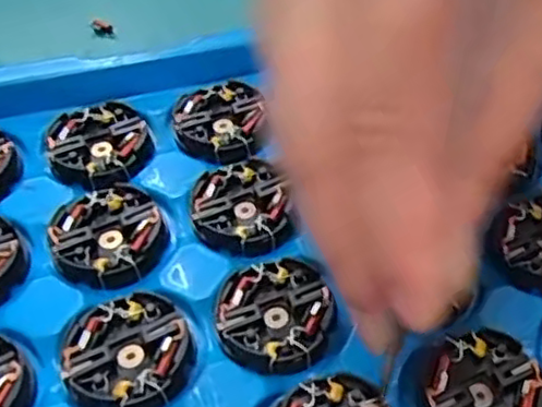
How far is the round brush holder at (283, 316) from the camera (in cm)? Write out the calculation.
Endpoints: (214, 314), (337, 314)
Real size ≈ 3.3 cm
Size in the image = 337 − 214 = 123 px
Focal length ≈ 710 px
Depth = focal length × real size ÷ size in the image = 710 × 3.3 ÷ 123 = 19.0 cm
